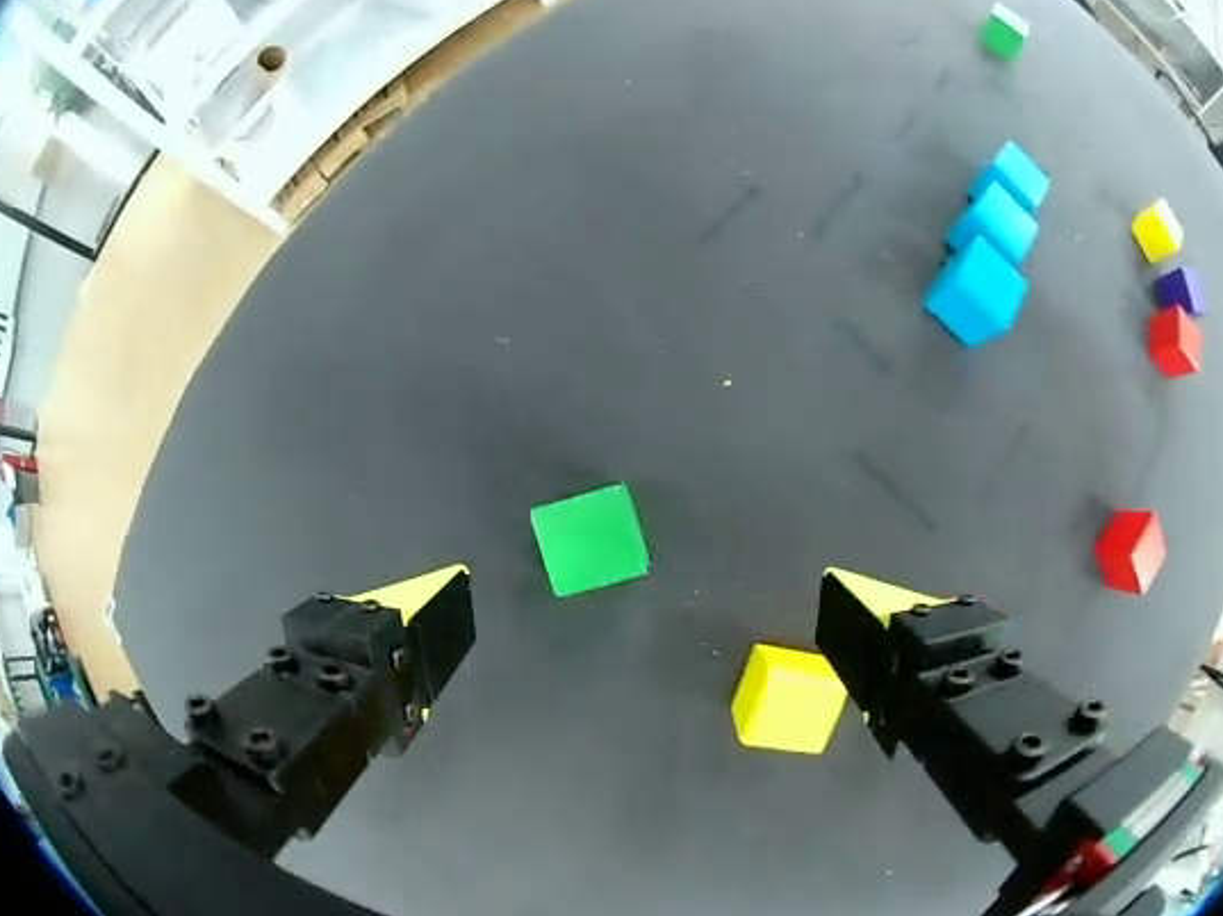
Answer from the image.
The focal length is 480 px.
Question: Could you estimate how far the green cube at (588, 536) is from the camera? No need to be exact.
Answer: Roughly 14 cm.

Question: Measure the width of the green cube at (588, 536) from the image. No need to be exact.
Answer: Roughly 3 cm.

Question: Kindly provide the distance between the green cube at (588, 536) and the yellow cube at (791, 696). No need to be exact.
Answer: Roughly 9 cm.

